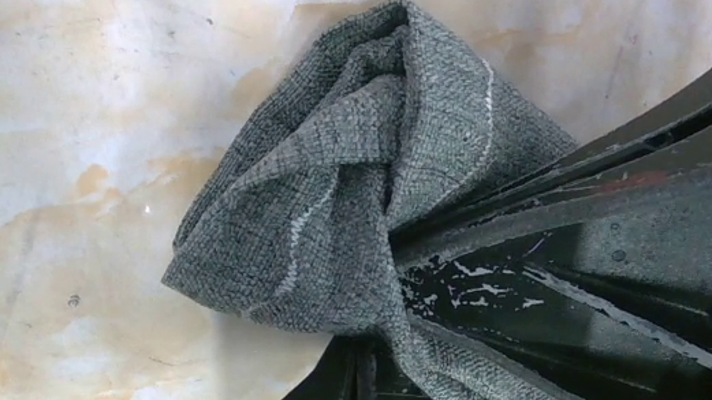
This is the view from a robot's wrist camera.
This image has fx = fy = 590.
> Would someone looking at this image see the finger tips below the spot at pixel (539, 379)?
No.
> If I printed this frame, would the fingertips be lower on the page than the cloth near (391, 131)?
Yes.
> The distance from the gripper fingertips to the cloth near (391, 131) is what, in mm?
Estimated at 57 mm.
